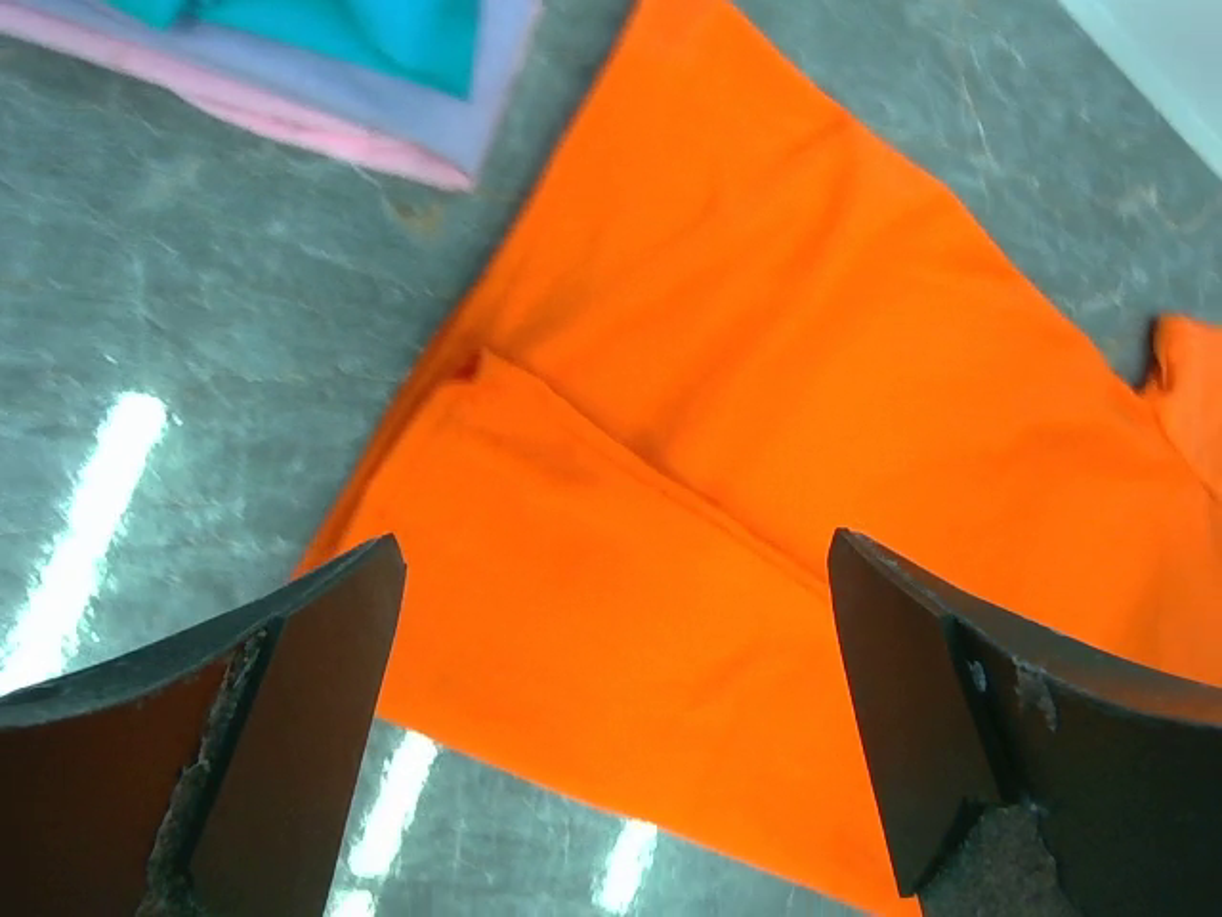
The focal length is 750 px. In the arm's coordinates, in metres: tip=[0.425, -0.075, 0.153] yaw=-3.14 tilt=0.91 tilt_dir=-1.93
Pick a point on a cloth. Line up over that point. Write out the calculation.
Cloth: at (739, 339)
Where the gripper would land: (461, 497)
Gap right in the image ≈ 0.115 m
Gap up in the image ≈ 0.062 m
Image right, in the arm's axes = (cos(yaw), sin(yaw)) = (cos(-3.14), sin(-3.14)) = (-1.000, -0.002)
Image up, in the arm's axes = (-sin(yaw), cos(yaw)) = (0.002, -1.000)
Move = gap right * image right + gap up * image up = 0.115 * (-1.000, -0.002) + 0.062 * (0.002, -1.000) = (-0.115, -0.062) m
Goal = tip + move = (0.425, -0.075) + (-0.115, -0.062) = (0.310, -0.137) m
Length of the move = sqrt((-0.115)^2 + (-0.062)^2) = 0.131 m
Already lined up (within 0.02 m)? 0.131 >= 0.02, so no
